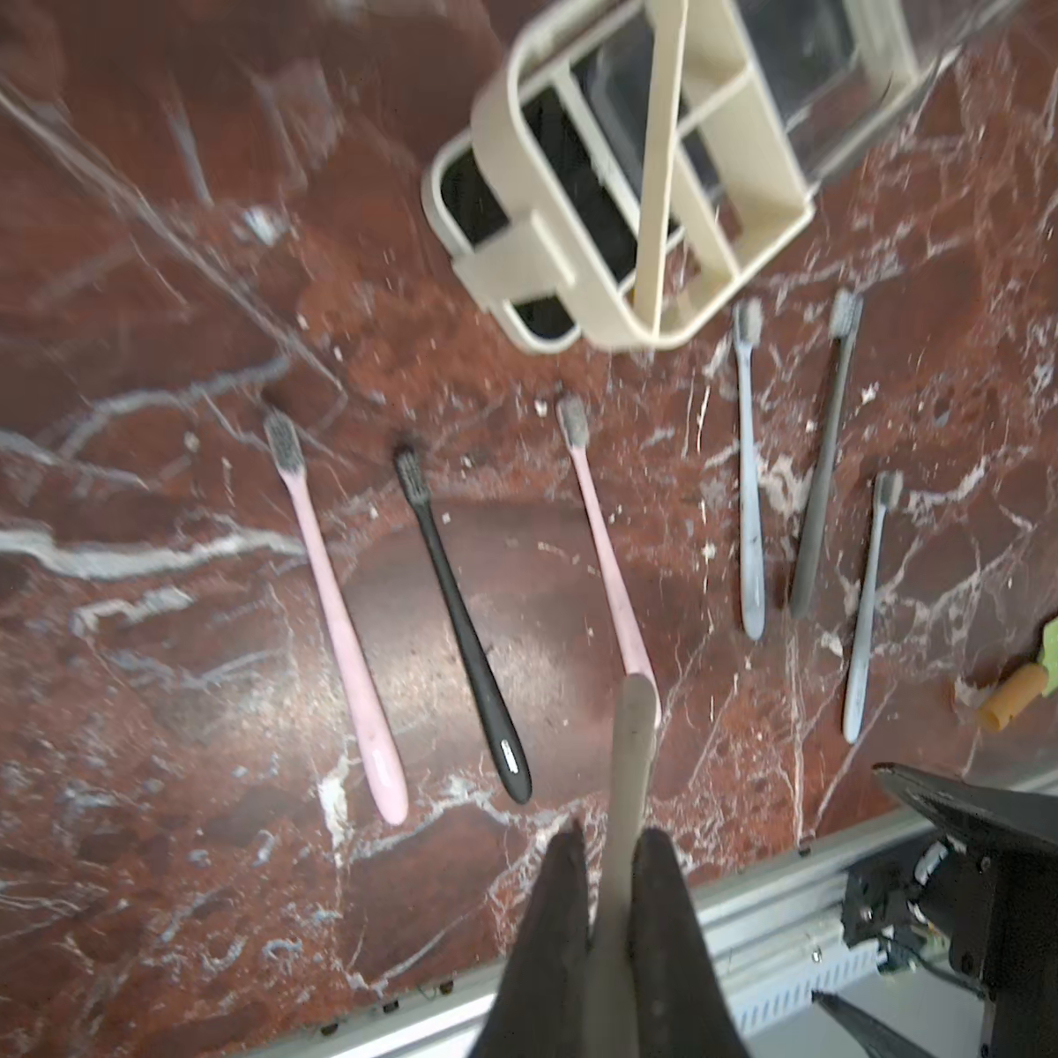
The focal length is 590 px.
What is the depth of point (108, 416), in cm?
20.8
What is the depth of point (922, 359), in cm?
39.0
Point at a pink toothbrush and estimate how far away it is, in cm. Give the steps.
Pixel: (383, 773)
Edge pixels: (279, 410), (399, 823)
Apparent size = sqrt((399 - 279)^2 + (823 - 410)^2) = 430 px
Actual size: about 18.5 cm
Depth = focal length * actual size / apparent size = 590 * 18.5 / 430 = 25.4 cm
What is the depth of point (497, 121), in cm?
15.0
